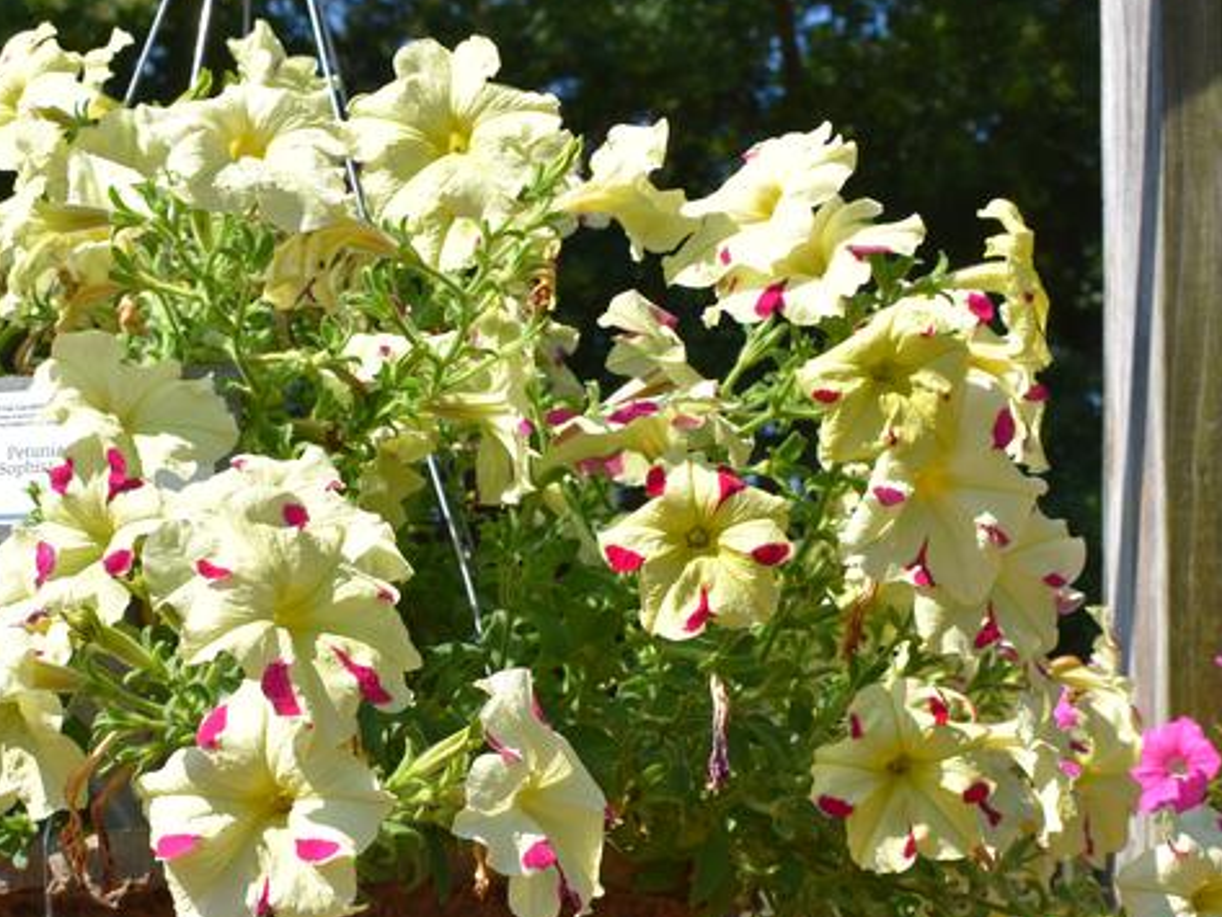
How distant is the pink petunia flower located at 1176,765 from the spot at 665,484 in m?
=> 0.31 m
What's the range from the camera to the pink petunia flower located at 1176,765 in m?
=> 1.54 m
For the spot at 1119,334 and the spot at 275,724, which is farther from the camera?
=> the spot at 1119,334
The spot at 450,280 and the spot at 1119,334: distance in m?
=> 0.50 m
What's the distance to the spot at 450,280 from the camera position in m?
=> 1.40 m
